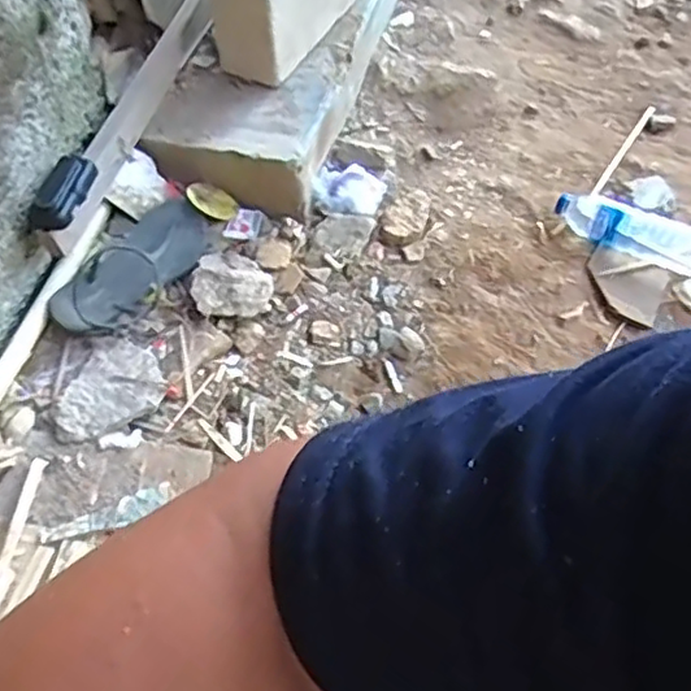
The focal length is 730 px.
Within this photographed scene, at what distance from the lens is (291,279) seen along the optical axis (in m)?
0.987

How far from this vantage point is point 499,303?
0.978 meters

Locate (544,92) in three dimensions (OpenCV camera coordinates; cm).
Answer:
(34.3, -43.5, 124.3)

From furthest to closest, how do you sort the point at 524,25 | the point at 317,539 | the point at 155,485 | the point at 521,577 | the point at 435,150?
the point at 524,25 > the point at 435,150 > the point at 155,485 > the point at 317,539 > the point at 521,577

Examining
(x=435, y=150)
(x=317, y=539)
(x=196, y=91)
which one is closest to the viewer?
(x=317, y=539)

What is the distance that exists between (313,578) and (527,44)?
1.299 meters

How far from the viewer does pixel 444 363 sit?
3.063 ft

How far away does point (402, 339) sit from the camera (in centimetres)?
94.5

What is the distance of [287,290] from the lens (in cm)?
98.1

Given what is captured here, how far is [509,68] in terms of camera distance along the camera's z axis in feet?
4.162

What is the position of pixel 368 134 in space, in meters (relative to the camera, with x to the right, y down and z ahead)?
(0.036, -0.337, 1.160)

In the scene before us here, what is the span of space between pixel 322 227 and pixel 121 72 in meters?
0.343

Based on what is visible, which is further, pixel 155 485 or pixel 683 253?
pixel 683 253

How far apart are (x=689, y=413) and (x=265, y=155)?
0.855 metres

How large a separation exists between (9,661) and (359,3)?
1.127 metres

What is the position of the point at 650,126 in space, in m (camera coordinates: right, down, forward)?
(0.513, -0.369, 1.214)

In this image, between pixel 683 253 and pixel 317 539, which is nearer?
pixel 317 539

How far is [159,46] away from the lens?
1041 mm

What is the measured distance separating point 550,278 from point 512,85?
43.0 cm

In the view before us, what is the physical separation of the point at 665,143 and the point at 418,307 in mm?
557

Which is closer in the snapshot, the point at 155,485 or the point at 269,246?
the point at 155,485

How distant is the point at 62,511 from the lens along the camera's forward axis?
0.795 metres

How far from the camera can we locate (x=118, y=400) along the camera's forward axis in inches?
33.84
